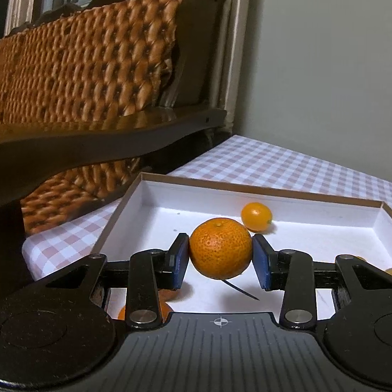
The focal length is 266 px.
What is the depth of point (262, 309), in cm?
20.2
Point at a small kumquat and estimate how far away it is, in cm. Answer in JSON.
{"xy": [257, 215], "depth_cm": 29.1}
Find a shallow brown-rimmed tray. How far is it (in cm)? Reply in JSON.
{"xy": [257, 189], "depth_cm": 31.3}
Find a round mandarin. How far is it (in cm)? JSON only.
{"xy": [217, 242], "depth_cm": 13.4}
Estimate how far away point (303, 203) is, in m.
0.317
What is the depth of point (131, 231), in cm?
26.5
